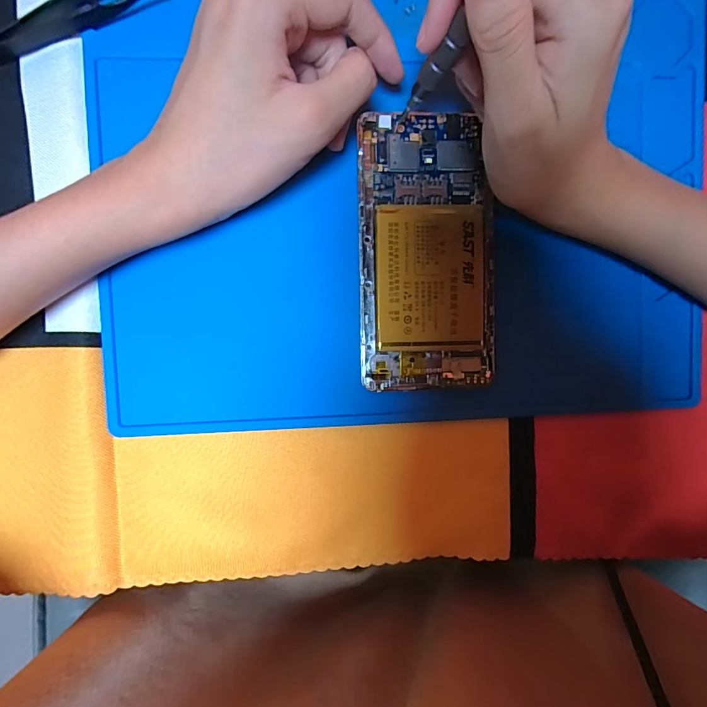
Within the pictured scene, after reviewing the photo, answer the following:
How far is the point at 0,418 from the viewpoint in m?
0.207

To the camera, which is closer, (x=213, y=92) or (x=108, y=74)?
(x=213, y=92)

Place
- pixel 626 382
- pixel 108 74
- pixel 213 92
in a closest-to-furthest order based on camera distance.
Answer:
pixel 213 92, pixel 108 74, pixel 626 382

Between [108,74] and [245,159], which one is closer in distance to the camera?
[245,159]

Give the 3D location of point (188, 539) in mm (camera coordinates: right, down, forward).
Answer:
(-86, 98, 214)

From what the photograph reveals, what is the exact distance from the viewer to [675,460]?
23.7 centimetres

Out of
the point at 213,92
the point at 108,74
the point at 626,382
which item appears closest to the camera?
the point at 213,92

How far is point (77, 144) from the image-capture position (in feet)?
0.660

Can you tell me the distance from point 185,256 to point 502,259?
16.4cm

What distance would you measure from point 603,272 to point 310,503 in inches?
7.97

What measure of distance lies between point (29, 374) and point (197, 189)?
132mm

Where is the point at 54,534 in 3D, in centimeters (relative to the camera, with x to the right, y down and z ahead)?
(-15.5, 9.4, 21.2)

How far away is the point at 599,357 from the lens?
22.7 cm

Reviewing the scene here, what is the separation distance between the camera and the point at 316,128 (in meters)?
0.162

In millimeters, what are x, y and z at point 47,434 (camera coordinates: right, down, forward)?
(-156, 41, 208)

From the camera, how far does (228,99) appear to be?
154mm

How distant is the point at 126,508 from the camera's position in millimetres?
213

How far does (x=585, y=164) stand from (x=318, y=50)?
125 mm

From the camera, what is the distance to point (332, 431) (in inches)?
8.70

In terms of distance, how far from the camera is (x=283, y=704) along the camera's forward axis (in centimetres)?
20.6

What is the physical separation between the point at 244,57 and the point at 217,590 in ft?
0.984

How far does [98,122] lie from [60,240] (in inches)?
3.27

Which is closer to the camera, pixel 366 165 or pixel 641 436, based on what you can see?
pixel 366 165
